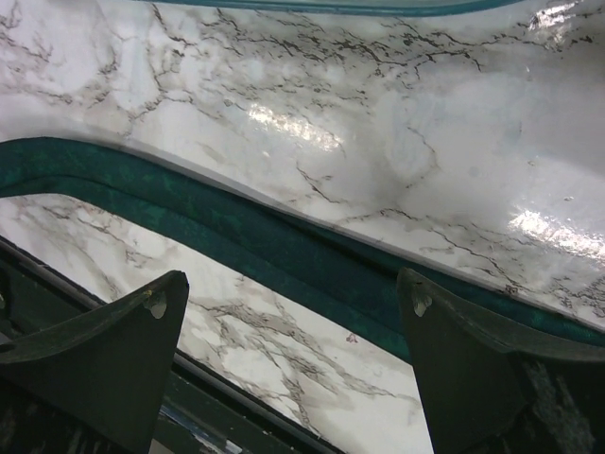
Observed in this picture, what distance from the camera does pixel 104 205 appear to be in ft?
0.839

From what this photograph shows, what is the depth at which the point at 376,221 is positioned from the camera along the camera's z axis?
191mm

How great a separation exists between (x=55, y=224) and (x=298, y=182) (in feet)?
0.774

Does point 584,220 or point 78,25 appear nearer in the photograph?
point 584,220

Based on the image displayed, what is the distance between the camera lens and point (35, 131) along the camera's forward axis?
27.0 cm

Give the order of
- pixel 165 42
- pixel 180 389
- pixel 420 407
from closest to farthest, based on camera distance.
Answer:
1. pixel 165 42
2. pixel 420 407
3. pixel 180 389

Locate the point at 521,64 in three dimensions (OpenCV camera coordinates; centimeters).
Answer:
(8.3, -6.3, 14.0)

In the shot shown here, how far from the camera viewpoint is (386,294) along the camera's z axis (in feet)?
0.636

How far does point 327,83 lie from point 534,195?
10.3 centimetres

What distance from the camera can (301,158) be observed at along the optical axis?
7.61 inches

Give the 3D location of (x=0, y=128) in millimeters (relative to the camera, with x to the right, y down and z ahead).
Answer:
(-236, -78, 285)

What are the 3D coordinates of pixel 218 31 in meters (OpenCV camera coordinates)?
(-0.043, -0.098, 0.182)

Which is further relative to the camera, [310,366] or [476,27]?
[310,366]

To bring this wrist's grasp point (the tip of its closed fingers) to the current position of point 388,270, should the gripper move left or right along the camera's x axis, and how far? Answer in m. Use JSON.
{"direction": "right", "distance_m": 0.050}

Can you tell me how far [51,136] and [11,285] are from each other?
0.216 meters

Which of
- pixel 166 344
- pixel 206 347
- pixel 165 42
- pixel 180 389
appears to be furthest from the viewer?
pixel 180 389

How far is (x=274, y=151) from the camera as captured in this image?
0.198 meters

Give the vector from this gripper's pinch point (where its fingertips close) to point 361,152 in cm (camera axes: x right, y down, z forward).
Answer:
(3.3, -5.6, 3.0)

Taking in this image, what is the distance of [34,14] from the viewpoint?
22.4 centimetres

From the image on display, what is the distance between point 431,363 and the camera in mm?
110

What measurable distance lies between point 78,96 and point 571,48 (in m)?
0.266

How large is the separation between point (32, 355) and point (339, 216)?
0.149 m

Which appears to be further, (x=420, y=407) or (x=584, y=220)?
(x=420, y=407)

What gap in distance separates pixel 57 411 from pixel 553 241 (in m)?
0.184

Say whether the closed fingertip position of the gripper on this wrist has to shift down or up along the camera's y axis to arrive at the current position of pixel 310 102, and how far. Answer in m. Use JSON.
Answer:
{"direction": "up", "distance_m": 0.081}

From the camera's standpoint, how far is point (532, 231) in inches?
6.42

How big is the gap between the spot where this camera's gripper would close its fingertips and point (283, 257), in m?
0.063
